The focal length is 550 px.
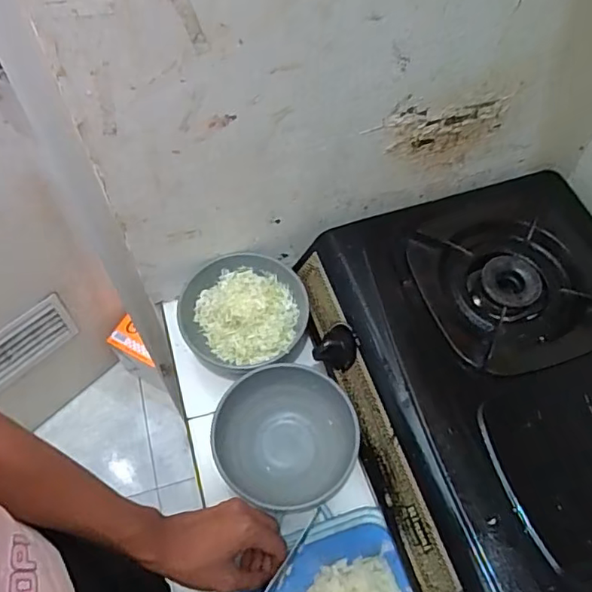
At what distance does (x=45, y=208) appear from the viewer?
1.021m

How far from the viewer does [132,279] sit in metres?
1.240

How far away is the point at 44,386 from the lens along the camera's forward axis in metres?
1.466

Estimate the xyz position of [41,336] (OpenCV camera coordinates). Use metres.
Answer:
(-0.592, 0.094, 1.279)

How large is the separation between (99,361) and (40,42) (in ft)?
3.812

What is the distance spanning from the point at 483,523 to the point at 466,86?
1.461 feet

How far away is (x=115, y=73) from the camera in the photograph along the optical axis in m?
0.459

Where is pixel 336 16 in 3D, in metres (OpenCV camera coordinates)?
(0.034, -0.238, 0.469)

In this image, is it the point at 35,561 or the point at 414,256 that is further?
the point at 414,256

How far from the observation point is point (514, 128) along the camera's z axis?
0.678 meters

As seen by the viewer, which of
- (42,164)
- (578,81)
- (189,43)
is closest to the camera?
(189,43)

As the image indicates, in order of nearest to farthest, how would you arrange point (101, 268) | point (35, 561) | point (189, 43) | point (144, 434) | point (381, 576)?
point (35, 561) < point (189, 43) < point (381, 576) < point (101, 268) < point (144, 434)

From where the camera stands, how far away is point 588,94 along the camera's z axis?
667 millimetres

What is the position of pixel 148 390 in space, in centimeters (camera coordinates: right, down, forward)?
(-40.7, 26.1, 152.4)

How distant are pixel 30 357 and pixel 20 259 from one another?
0.315 meters

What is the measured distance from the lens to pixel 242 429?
2.130 ft

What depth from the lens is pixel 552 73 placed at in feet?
2.019

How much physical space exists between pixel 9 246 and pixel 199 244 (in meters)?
0.562

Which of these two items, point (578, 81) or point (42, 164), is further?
point (42, 164)

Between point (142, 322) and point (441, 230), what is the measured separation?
906 mm

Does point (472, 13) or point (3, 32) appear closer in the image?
point (472, 13)

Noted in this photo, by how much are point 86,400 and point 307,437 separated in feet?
3.473

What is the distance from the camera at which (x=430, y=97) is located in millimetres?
585
